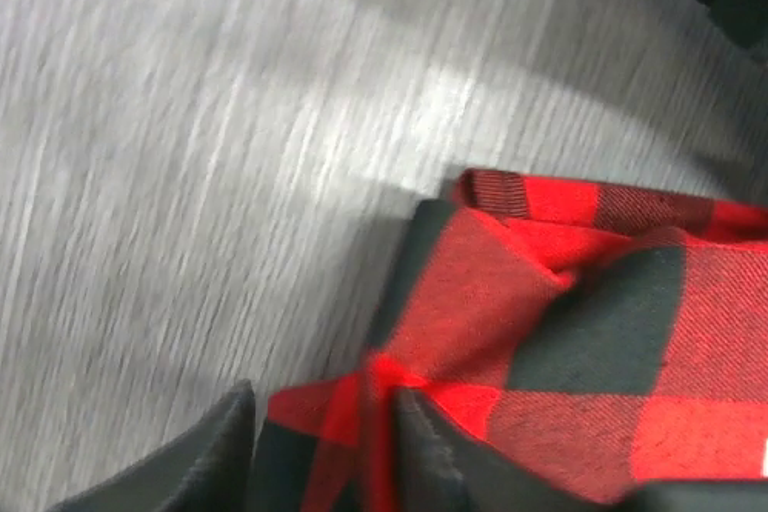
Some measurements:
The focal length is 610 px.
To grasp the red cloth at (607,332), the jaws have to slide right.
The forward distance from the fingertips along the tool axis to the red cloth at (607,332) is 0.8 cm.
